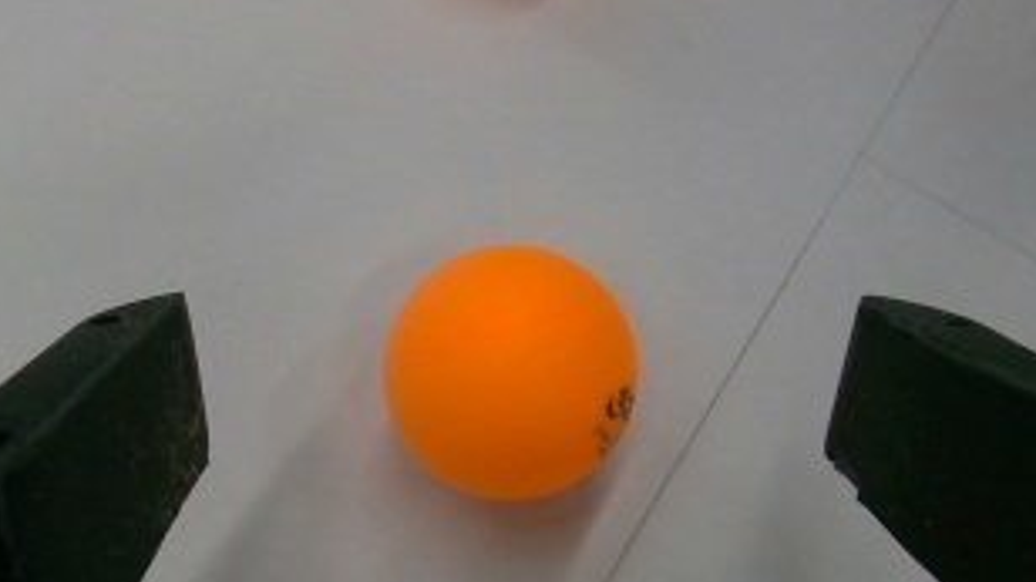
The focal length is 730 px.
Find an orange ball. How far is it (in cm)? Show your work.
Pixel: (509, 371)
Edge pixels: (509, 247), (509, 499)
Size in pixels = 499 - 247 = 252 px
Physical size: about 3.7 cm
Distance = focal length * physical size / size in pixels = 730 * 3.7 / 252 = 10.7 cm
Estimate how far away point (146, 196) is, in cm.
14.5
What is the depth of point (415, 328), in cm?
10.4
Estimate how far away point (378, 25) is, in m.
0.172
